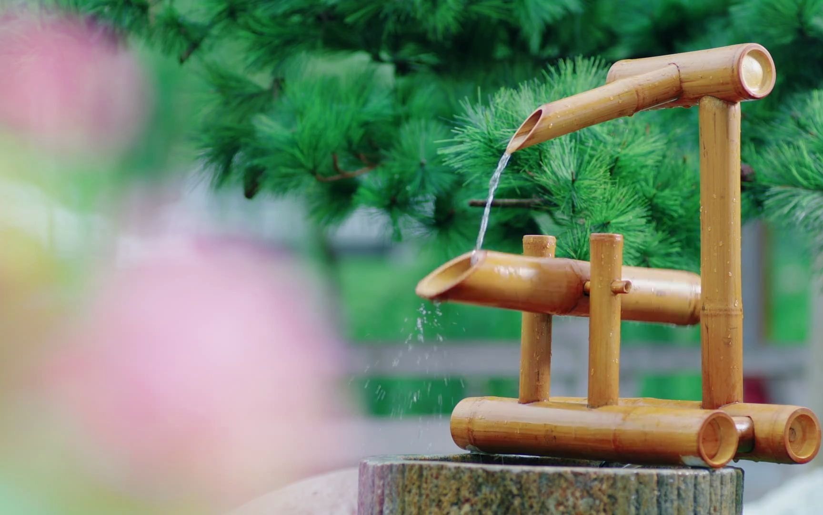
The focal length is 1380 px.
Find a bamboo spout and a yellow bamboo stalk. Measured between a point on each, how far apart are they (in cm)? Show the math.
Bamboo spout: pixel (561, 287), depth ≈ 124.0 cm
Yellow bamboo stalk: pixel (721, 252), depth ≈ 130.1 cm
Offset across the image ≈ 16.0 cm
Depth offset = 130.1 - 124.0 = 6.1 cm
Straight-line distance = sqrt(offset across the image^2 + depth offset^2) = sqrt(16.0^2 + 6.1^2) = 17.1 cm
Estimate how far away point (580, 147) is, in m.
1.529
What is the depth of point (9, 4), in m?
1.881
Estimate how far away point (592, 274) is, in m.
1.250
